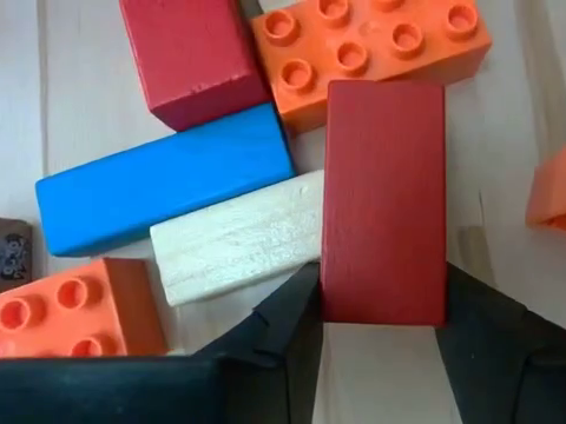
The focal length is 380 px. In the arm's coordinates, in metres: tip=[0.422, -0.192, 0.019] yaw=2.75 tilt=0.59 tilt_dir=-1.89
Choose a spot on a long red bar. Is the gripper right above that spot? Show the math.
Long red bar: pixel (384, 187)
Going straight down, the gripper lands at: (375, 281)
Error right in the image ≈ 0.002 m
Error up in the image ≈ 0.019 m
Image right, in the arm's axes = (cos(yaw), sin(yaw)) = (cos(2.75), sin(2.75)) = (-0.924, 0.382)
Image up, in the arm's axes = (-sin(yaw), cos(yaw)) = (-0.382, -0.924)
Move = error right × image right + error up × image up = 0.002 × (-0.924, 0.382) + 0.019 × (-0.382, -0.924) = (-0.009, -0.017) m
Goal = tip + move = (0.422, -0.192) + (-0.009, -0.017) = (0.413, -0.209) m
Distance to move = √((-0.009)² + (-0.017)²) = 0.019 m
Lined up (within 0.02 m)? 0.019 < 0.02, so yes
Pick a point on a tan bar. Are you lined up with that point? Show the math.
Tan bar: pixel (236, 236)
Going straight down, the gripper lands at: (375, 281)
Error right in the image ≈ -0.037 m
Error up in the image ≈ 0.012 m
Image right, in the arm's axes = (cos(yaw), sin(yaw)) = (cos(2.75), sin(2.75)) = (-0.924, 0.382)
Image up, in the arm's axes = (-sin(yaw), cos(yaw)) = (-0.382, -0.924)
Move = error right × image right + error up × image up = -0.037 × (-0.924, 0.382) + 0.012 × (-0.382, -0.924) = (0.030, -0.025) m
Goal = tip + move = (0.422, -0.192) + (0.030, -0.025) = (0.452, -0.217) m
Distance to move = √(0.030² + (-0.025)²) = 0.039 m
Lined up (within 0.02 m)? 0.039 ≥ 0.02, so no
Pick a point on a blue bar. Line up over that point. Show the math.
Blue bar: pixel (166, 183)
Going straight down, the gripper lands at: (375, 281)
Error right in the image ≈ -0.058 m
Error up in the image ≈ 0.027 m
Image right, in the arm's axes = (cos(yaw), sin(yaw)) = (cos(2.75), sin(2.75)) = (-0.924, 0.382)
Image up, in the arm's axes = (-sin(yaw), cos(yaw)) = (-0.382, -0.924)
Move = error right × image right + error up × image up = -0.058 × (-0.924, 0.382) + 0.027 × (-0.382, -0.924) = (0.043, -0.047) m
Goal = tip + move = (0.422, -0.192) + (0.043, -0.047) = (0.465, -0.239) m
Distance to move = √(0.043² + (-0.047)²) = 0.064 m
Lined up before the move (within 0.02 m)? 0.064 ≥ 0.02, so no
